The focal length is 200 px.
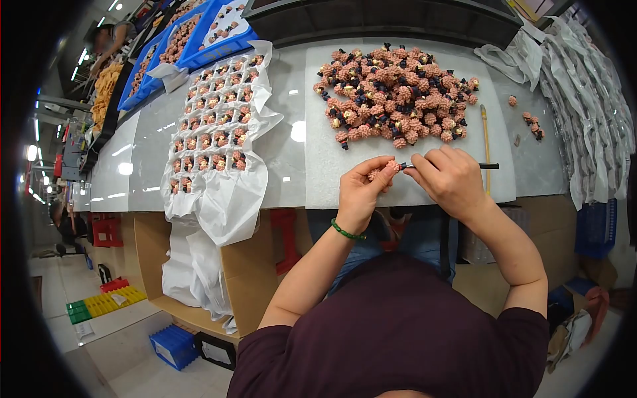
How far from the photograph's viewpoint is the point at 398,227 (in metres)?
0.903

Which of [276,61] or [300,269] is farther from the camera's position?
[276,61]

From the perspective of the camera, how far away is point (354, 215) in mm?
265

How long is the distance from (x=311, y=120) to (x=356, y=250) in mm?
321

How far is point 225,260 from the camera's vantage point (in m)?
0.409

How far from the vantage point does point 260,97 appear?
0.298 m

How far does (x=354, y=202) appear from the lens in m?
0.263

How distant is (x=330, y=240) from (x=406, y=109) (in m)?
0.228

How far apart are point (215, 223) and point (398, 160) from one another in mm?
339

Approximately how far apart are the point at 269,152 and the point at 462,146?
35.0 cm

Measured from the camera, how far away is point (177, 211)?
1.085 feet

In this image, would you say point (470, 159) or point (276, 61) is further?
point (276, 61)

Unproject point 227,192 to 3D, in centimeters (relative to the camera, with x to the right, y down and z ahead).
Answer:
(-18.0, -1.1, 31.7)

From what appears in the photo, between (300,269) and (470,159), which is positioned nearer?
(470,159)

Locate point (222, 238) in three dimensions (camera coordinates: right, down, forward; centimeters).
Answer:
(-19.7, 7.2, 32.0)

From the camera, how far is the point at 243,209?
1.066 ft

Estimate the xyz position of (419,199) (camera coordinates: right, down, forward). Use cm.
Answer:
(13.9, 0.2, 30.8)

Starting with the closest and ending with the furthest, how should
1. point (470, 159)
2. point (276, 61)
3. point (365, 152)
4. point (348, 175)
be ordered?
point (470, 159)
point (348, 175)
point (365, 152)
point (276, 61)

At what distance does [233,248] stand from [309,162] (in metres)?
0.290

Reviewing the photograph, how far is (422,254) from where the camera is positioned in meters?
0.454

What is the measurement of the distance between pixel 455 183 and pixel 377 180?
0.105 metres

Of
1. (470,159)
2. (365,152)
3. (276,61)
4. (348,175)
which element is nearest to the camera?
(470,159)

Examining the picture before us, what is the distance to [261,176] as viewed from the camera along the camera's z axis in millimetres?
324
